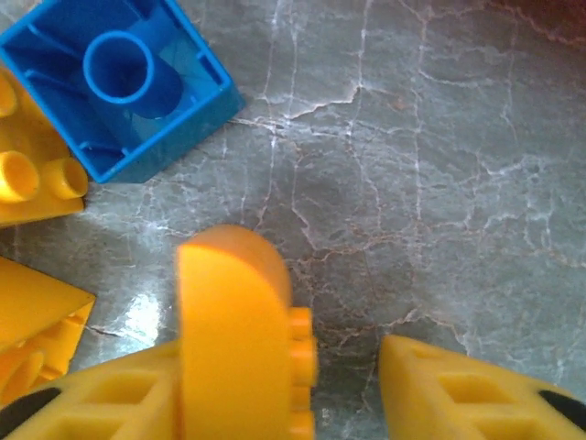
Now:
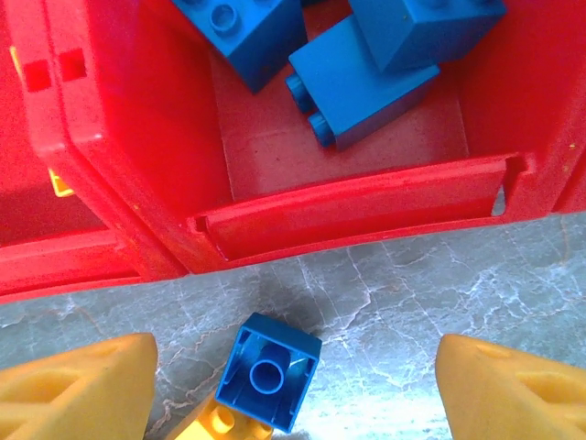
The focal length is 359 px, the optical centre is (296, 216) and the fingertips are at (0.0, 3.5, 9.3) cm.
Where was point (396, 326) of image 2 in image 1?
[365, 160]
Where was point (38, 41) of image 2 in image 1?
out of view
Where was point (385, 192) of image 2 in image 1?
out of view
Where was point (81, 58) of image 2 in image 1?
out of view
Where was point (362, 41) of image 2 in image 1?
out of view
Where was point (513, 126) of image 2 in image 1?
out of view
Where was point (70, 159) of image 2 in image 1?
out of view
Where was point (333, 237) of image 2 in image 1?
out of view
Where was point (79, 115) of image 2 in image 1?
out of view
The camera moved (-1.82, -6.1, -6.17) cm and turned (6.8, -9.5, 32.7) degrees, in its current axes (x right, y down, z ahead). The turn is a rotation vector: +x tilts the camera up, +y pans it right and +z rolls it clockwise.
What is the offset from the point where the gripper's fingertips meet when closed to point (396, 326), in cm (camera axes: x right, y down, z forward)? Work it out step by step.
In image 1: (365, 160)
Lens distortion: small
Corrected for the turn = (365, 160) rotated by (-6.8, 9.5, -32.7) degrees = (393, 154)
Disparity in y = 154 - 326 = -172 px
Pixels from centre = 154 - 216 = -62 px
Depth = (focal length × move down - pixels from centre × move ahead) / disparity = (359 × (-6.1) - (-62) × (-6.17)) / (-172) = (-2189.9 - 382.54) / (-172) = -2572.44 / (-172) = 15.0 cm
Right of the camera = (x - centre x) × depth / focal length = (396 - 296) × 15.0 / 359 = 4.2 cm
Down from the camera = (y - centre y) × depth / focal length = (326 - 216) × 15.0 / 359 = 4.6 cm
From the fingertips = (right, down, depth) - fingertips = (4.2, 4.6, 15.0) - (0.0, 3.5, 9.3) = (4.2, 1.1, 5.7) cm
Between the fingers? no
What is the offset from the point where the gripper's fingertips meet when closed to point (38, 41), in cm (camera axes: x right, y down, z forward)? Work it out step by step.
In image 1: out of view, so can't triangulate
Estimated depth ≈ 8.1 cm
Right of the camera = (x - centre x) × depth / focal length = (38 - 296) × 8.1 / 359 = -5.8 cm
Down from the camera = (y - centre y) × depth / focal length = (41 - 216) × 8.1 / 359 = -3.9 cm
From the fingertips = (right, down, depth) - fingertips = (-5.8, -3.9, 8.1) - (0.0, 3.5, 9.3) = (-5.8, -7.4, -1.2) cm
Between the fingers? no
